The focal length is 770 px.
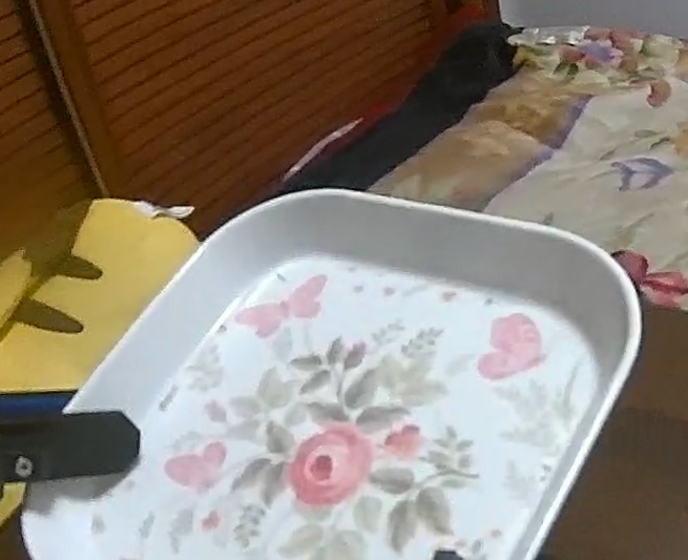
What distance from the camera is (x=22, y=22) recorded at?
0.815 metres

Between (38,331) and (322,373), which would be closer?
(322,373)

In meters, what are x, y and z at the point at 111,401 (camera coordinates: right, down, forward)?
(-0.064, 0.031, 0.204)

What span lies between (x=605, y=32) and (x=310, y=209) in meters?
1.297

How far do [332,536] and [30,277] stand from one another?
688 mm

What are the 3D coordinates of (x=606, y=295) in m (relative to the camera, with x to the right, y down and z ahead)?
(0.061, 0.003, 0.174)

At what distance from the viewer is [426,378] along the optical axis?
18.5 cm

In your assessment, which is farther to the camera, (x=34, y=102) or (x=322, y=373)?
(x=34, y=102)

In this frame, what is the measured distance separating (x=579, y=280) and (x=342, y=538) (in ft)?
0.269

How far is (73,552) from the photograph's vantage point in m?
0.182

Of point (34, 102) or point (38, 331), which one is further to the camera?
point (34, 102)

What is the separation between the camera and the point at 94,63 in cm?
87.3

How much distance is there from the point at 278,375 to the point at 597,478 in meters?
0.174

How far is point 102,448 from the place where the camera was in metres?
0.192

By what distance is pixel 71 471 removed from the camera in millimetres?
185

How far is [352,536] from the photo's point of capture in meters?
0.164

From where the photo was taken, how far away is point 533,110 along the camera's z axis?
46.23 inches

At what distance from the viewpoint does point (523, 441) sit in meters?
0.165

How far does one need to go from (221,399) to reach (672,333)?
25.7cm

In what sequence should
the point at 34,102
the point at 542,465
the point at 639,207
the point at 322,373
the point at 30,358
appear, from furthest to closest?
1. the point at 639,207
2. the point at 34,102
3. the point at 30,358
4. the point at 322,373
5. the point at 542,465

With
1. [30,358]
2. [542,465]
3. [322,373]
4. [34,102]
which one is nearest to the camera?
[542,465]

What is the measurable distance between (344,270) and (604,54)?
1227 millimetres

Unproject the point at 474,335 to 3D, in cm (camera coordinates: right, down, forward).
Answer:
(3.2, 1.4, 18.9)
